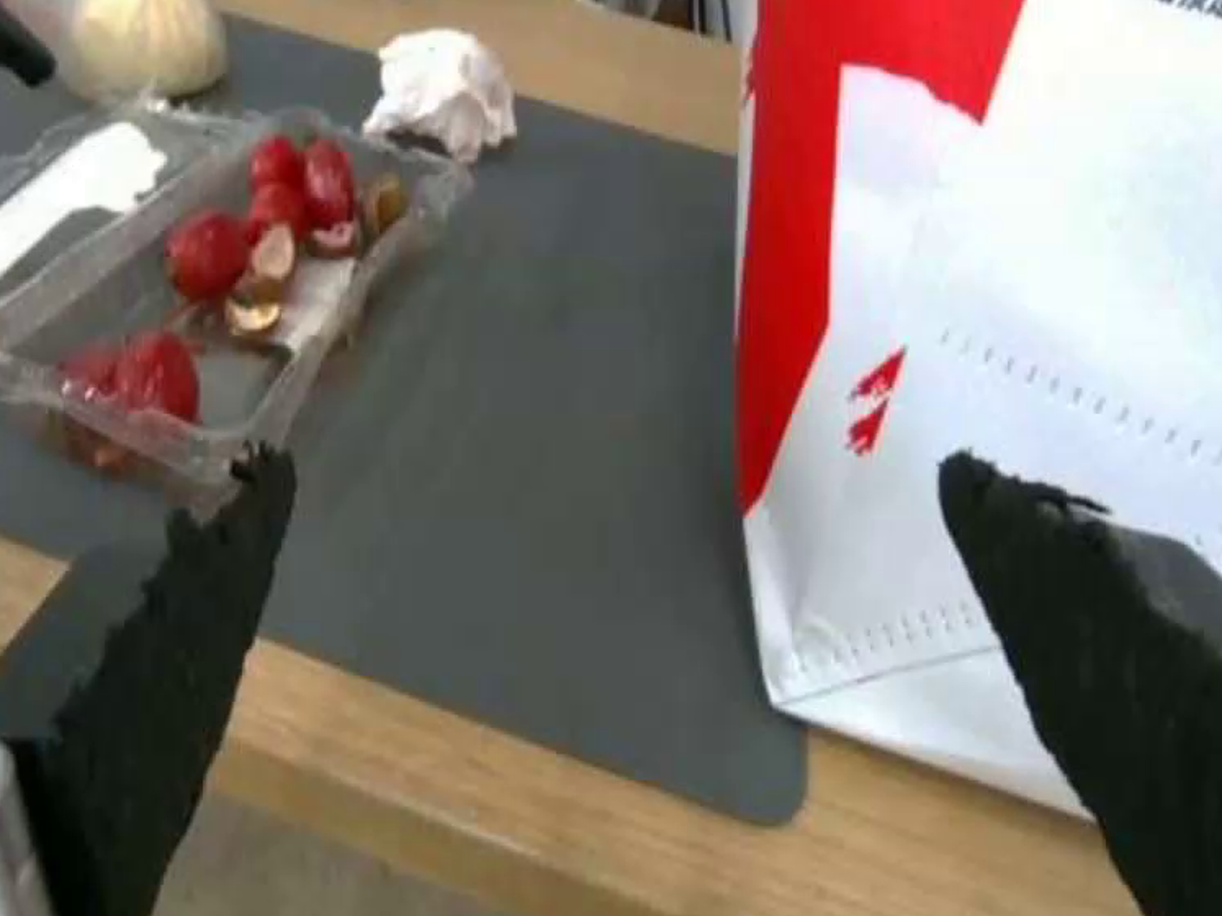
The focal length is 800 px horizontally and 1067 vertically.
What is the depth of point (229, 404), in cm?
28.4
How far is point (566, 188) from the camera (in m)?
0.450
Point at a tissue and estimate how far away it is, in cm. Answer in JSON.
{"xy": [444, 80], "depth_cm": 42.9}
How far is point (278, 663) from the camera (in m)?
0.224
